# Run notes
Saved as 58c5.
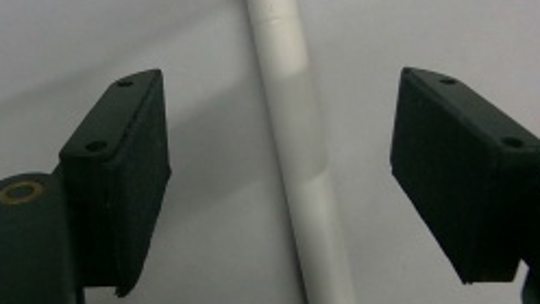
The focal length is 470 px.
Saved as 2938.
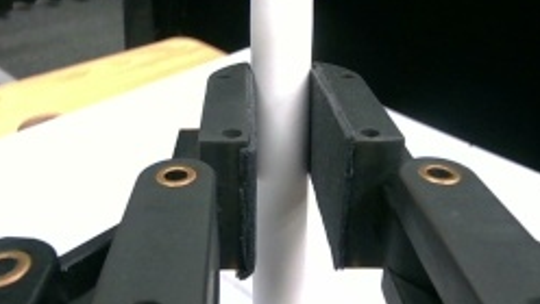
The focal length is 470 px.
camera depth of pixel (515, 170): 42.2 centimetres
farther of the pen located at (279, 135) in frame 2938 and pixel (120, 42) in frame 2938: pixel (120, 42) in frame 2938
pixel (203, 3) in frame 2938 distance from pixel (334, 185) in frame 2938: 127.8 centimetres
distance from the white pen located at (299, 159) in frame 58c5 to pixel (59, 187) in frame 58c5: 7.1 centimetres
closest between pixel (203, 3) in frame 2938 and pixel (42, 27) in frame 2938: pixel (203, 3) in frame 2938
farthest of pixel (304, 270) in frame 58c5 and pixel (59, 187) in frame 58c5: pixel (304, 270) in frame 58c5
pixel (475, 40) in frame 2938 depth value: 70.9 centimetres
